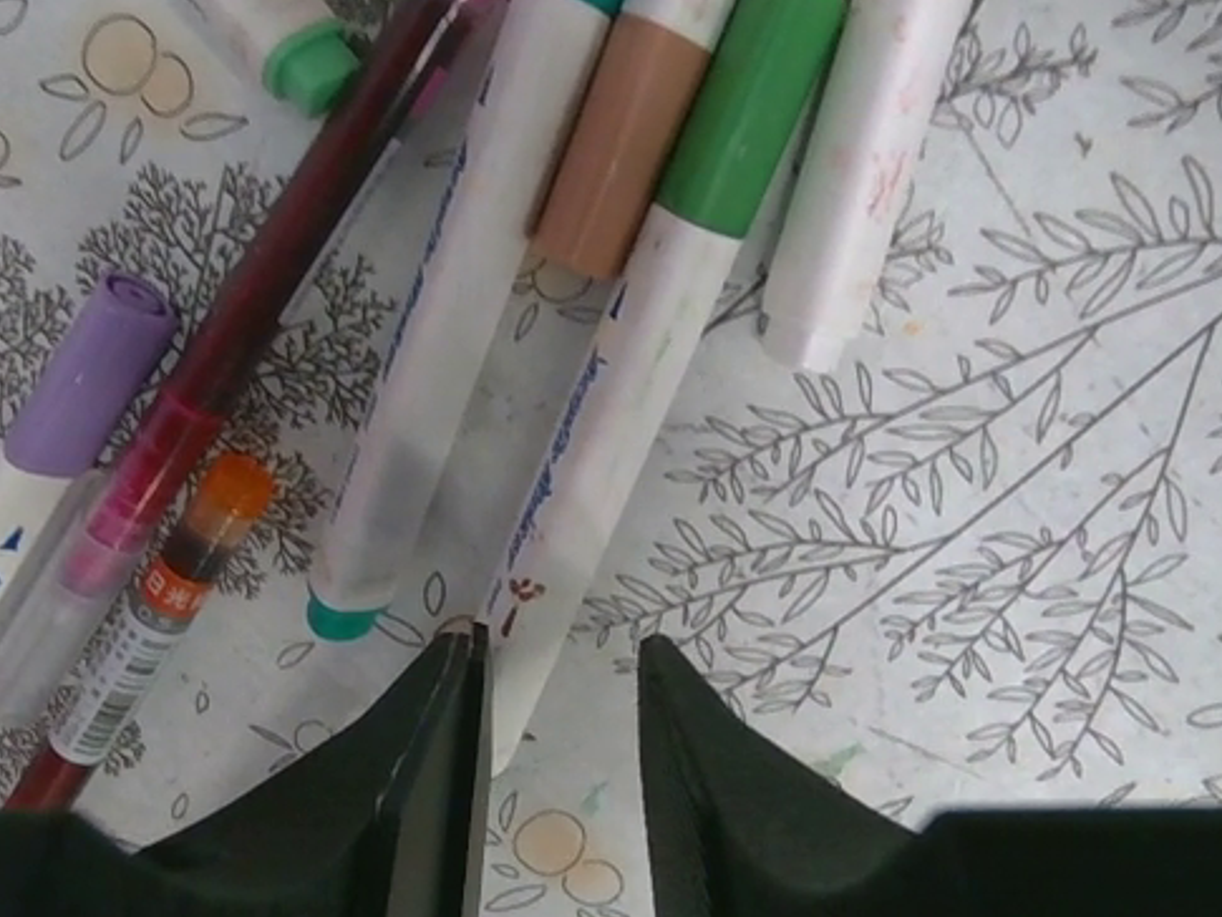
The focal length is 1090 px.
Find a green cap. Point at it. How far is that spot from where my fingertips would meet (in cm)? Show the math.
Where the fingertips would meet: at (558, 644), depth ≈ 14.9 cm
Green cap: at (787, 11), depth ≈ 12.6 cm
Ahead = object depth − fingertip depth = 12.6 − 14.9 = -2.3 cm
Right of the fingertips ≈ 2.7 cm
Down from the fingertips ≈ -7.7 cm
Total distance = √(ahead² + right² + down²) = √((-2.3)² + 2.7² + (-7.7)²) = 8.5 cm
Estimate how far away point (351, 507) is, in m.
0.151
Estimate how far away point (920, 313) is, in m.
0.141
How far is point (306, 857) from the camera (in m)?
0.071
